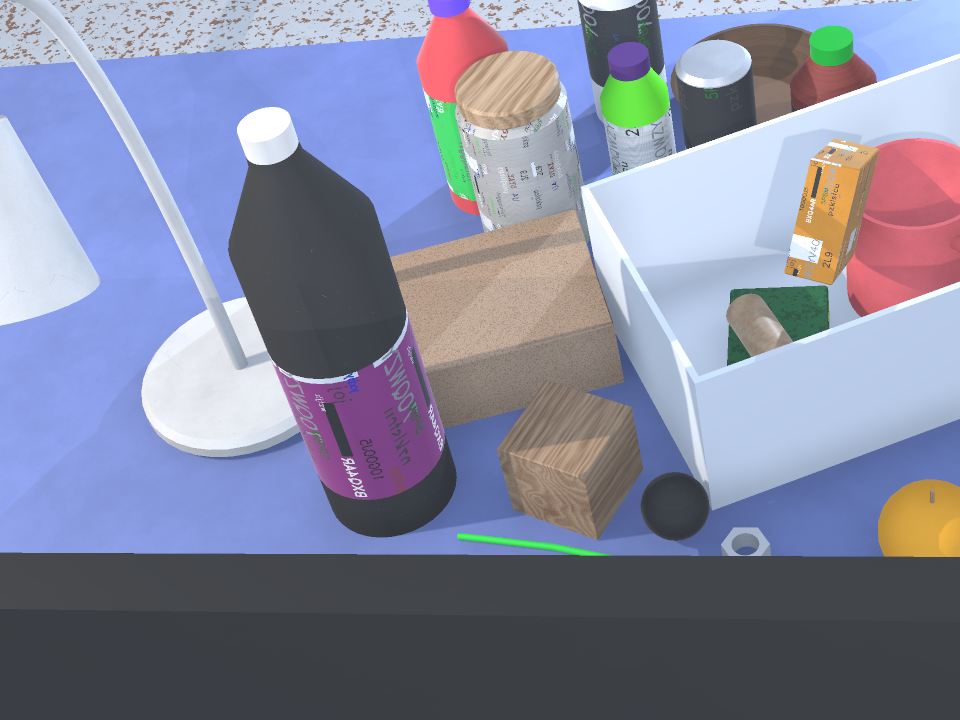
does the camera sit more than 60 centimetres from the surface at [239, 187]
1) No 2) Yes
2)

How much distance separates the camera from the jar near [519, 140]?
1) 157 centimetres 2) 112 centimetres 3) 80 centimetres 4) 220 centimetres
2)

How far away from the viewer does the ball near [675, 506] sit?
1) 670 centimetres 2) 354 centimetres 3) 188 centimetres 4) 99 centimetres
4)

